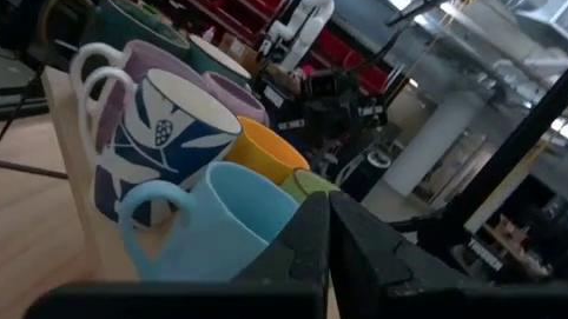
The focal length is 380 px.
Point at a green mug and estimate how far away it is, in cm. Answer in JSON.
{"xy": [305, 183], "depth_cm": 30.6}
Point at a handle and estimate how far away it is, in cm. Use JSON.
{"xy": [153, 190], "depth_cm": 20.3}
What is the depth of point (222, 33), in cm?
327.8
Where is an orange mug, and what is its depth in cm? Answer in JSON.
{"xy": [263, 152], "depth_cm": 33.3}
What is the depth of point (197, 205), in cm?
20.7
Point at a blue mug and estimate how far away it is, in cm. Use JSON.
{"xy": [213, 223], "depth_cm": 19.9}
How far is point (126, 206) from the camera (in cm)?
20.0
